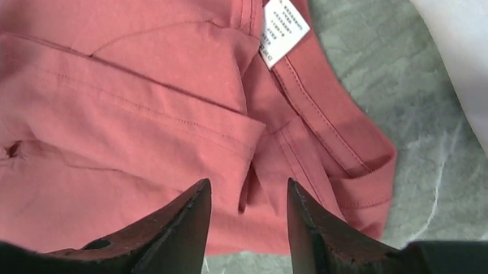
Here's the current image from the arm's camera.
Direction to move the gripper sideways, away from the cloth at pixel (136,91): right.
Direction to move the gripper sideways, away from the white label at pixel (286,26): left.
